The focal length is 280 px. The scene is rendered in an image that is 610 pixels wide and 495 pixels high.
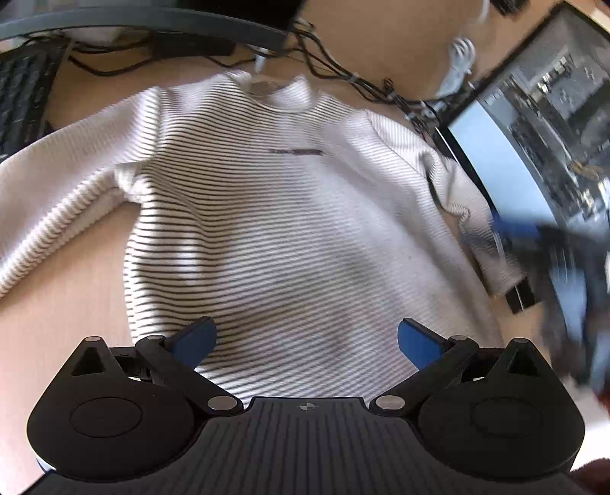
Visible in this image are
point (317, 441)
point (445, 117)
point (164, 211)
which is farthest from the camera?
point (445, 117)

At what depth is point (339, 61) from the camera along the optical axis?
14.08 inches

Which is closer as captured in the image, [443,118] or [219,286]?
[219,286]

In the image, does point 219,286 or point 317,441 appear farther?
point 219,286

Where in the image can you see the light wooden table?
(57, 305)

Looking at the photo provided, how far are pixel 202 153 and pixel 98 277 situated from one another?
0.108 metres

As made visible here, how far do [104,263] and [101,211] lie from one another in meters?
0.033

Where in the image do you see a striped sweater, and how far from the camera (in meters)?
(290, 236), 0.184 meters

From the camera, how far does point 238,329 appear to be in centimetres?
14.6

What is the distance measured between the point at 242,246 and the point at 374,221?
110 millimetres

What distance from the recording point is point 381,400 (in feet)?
0.197

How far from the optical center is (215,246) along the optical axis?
158 mm

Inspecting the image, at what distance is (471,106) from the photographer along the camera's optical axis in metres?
0.383

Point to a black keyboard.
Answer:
(19, 99)

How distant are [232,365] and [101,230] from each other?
0.116 metres

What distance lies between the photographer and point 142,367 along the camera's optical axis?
0.262 ft

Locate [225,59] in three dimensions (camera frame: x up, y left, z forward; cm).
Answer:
(24.3, 9.9, 28.5)

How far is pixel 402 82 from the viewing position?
1.355ft

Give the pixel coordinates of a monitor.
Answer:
[534, 126]

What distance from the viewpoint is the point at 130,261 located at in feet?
0.421

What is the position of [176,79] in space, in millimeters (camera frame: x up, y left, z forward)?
(183, 135, 237)
